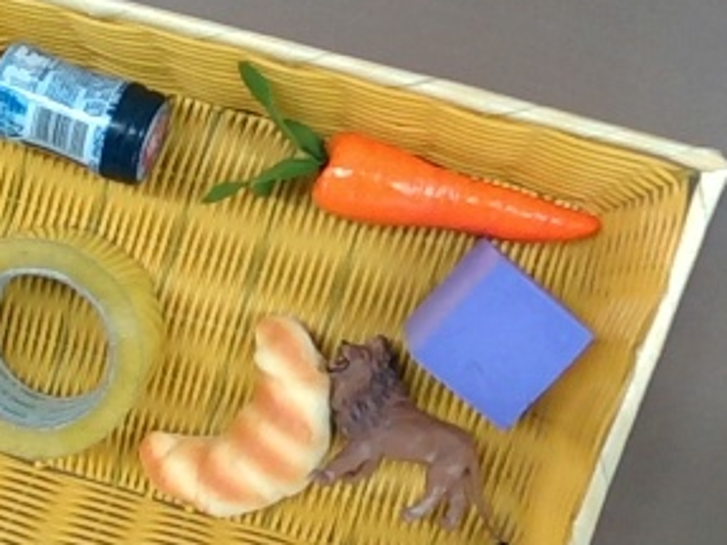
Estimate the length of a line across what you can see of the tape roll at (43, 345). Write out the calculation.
Physical size ≈ 11.0 cm
Endpoints: (43, 239), (43, 457)
Size in pixels = 457 − 239 = 218 px
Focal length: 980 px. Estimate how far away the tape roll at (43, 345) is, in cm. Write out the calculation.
Distance = focal length × physical size ÷ size in pixels = 980 × 11.0 ÷ 218 = 49.4 cm
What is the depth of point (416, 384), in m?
0.51
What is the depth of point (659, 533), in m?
0.53
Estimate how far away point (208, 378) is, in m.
0.53
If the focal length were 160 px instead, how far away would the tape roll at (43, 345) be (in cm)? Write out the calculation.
Distance = focal length × physical size ÷ size in pixels = 160 × 11.0 ÷ 218 = 8.1 cm
